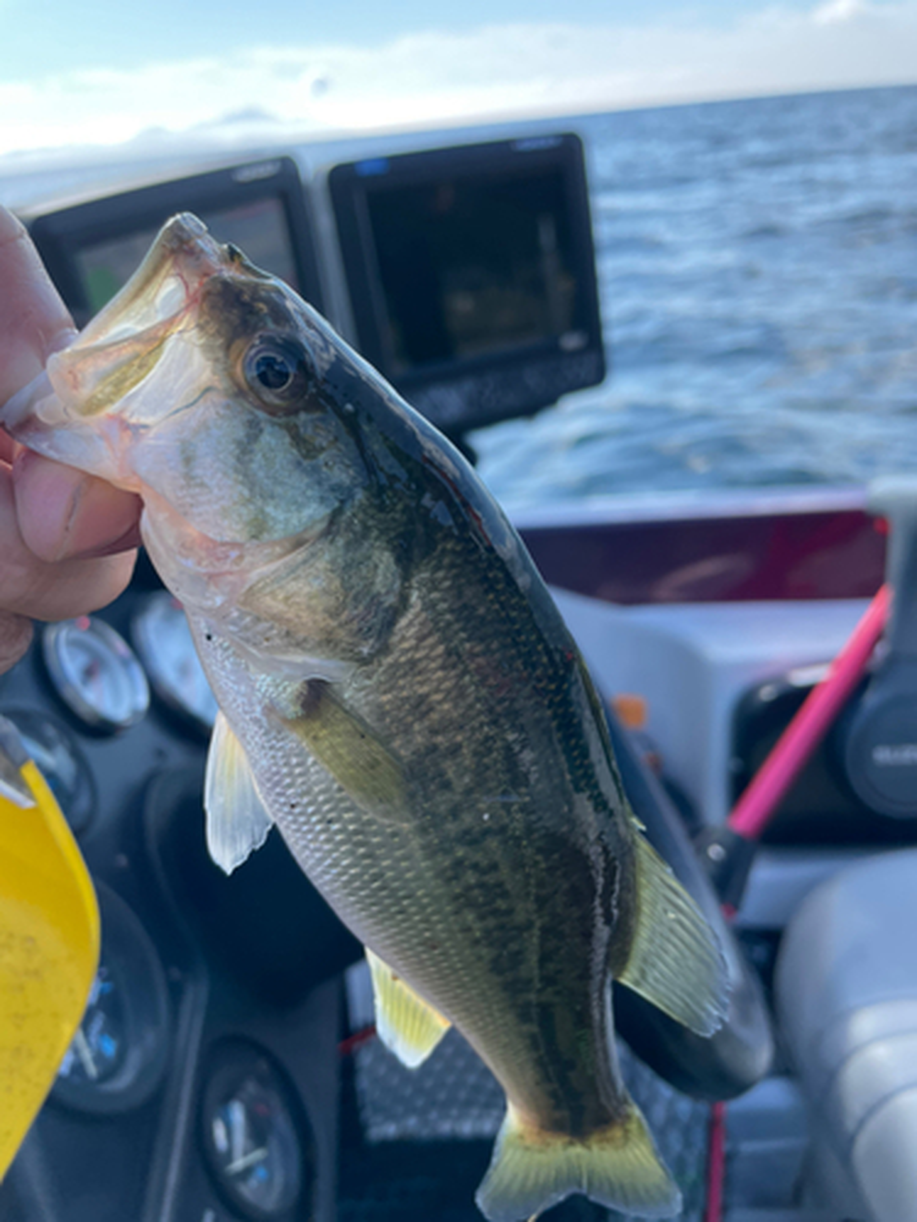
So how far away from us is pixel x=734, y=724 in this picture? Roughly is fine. about 52 inches
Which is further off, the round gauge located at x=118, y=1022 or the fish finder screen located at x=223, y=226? the fish finder screen
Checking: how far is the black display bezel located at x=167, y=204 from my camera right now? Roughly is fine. about 46 inches
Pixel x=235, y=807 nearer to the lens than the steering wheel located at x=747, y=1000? yes
